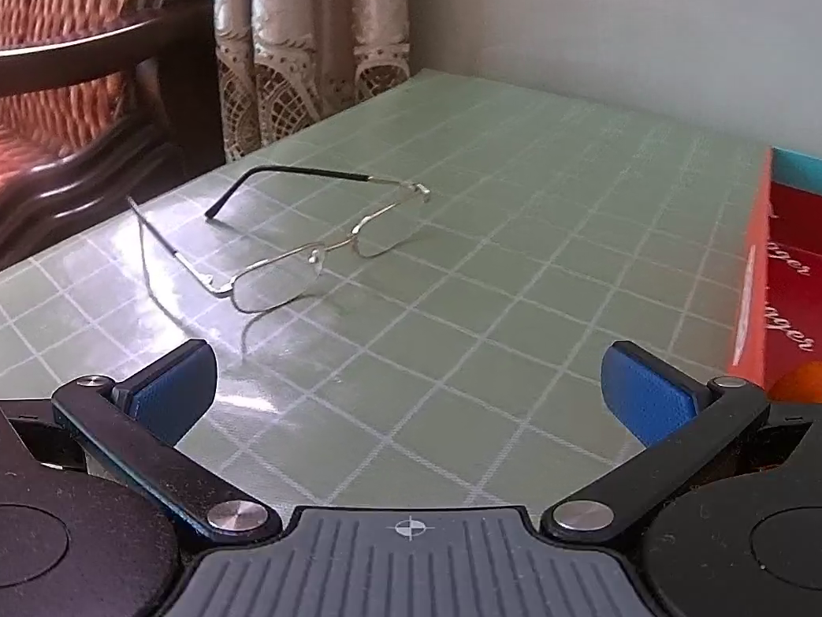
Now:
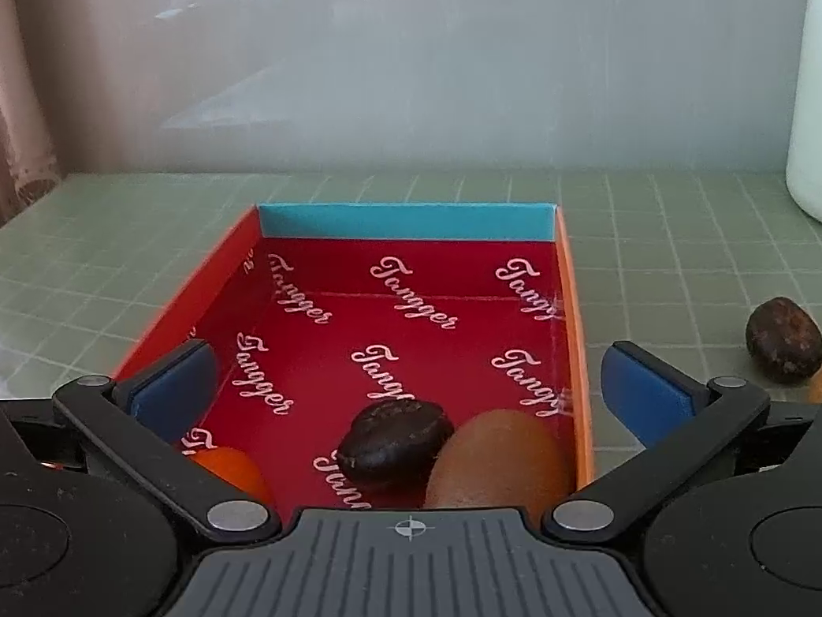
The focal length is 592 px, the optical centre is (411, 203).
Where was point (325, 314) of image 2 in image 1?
[803, 267]
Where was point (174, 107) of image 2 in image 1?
[568, 29]
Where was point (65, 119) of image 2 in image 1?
[424, 12]
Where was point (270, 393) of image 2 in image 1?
[788, 329]
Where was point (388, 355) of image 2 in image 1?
out of view
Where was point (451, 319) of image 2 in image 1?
out of view
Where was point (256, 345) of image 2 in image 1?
hidden
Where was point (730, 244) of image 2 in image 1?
out of view
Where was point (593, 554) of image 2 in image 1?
on the gripper
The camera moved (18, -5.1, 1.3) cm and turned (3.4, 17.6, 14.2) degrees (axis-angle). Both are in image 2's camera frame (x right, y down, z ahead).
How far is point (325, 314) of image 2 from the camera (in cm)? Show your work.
Same point in image 1: (803, 267)
Lens distortion: too large to triangulate
Depth by eye ≈ 32.1 cm
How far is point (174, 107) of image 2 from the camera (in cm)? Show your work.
Same point in image 1: (568, 29)
Lens distortion: too large to triangulate
Depth by eye ≈ 56.4 cm
